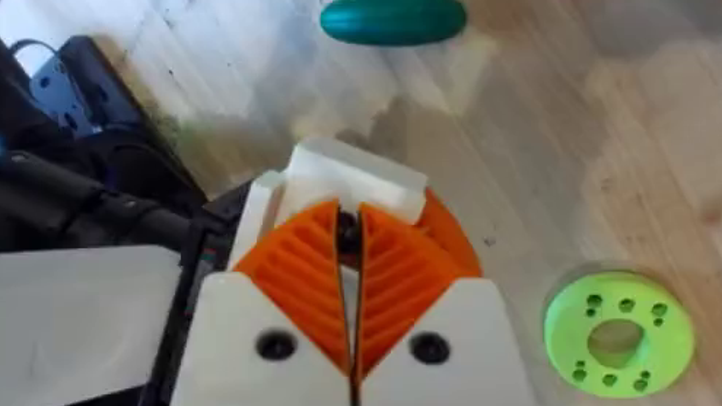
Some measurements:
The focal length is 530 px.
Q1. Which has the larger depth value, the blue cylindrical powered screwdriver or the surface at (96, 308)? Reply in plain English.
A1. This photo doesn't show any blue cylindrical powered screwdriver.

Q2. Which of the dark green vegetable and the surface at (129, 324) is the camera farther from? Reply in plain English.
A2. The dark green vegetable is the more distant one.

